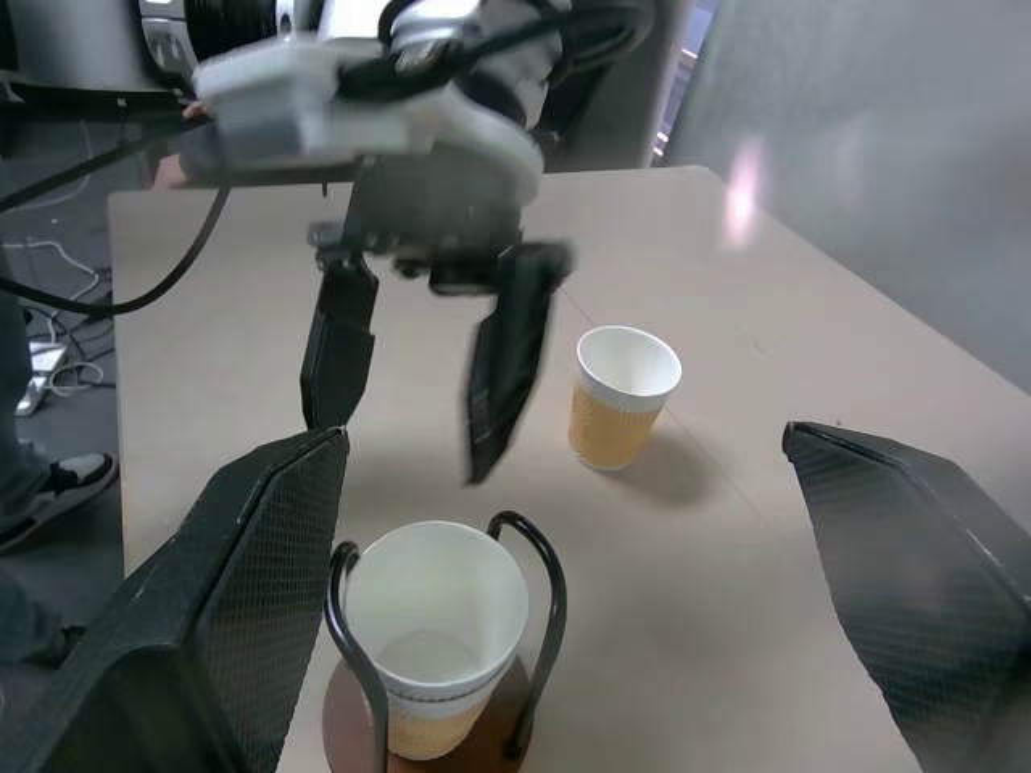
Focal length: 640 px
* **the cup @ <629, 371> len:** 10.1 cm.
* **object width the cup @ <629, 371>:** 6.1 cm.
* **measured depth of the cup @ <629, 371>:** 45.2 cm.
